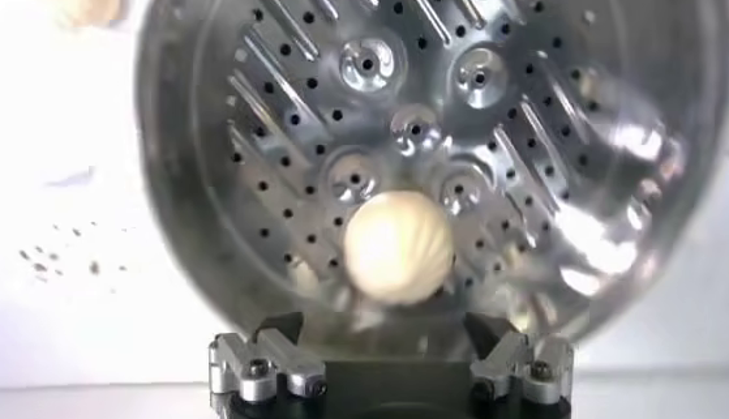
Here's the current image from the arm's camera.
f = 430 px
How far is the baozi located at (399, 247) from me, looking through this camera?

25.8 centimeters

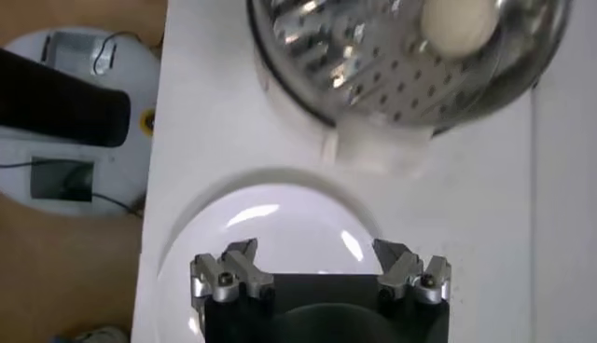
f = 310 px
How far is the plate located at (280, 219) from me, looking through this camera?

43.2 centimeters

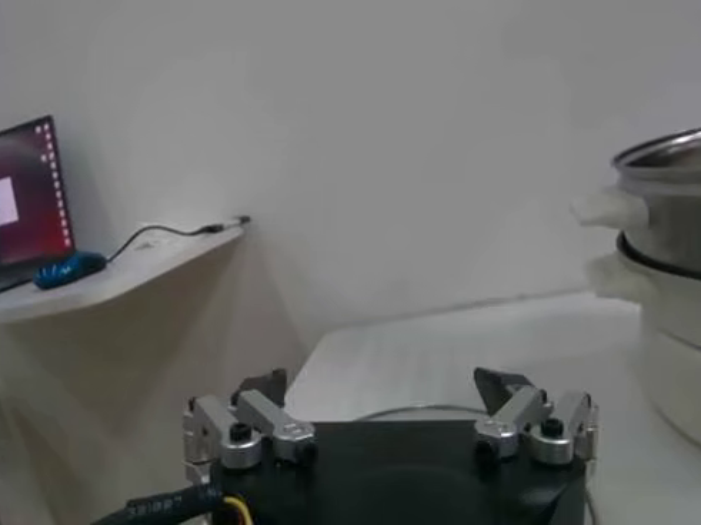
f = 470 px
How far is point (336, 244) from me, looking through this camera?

76.4 centimeters

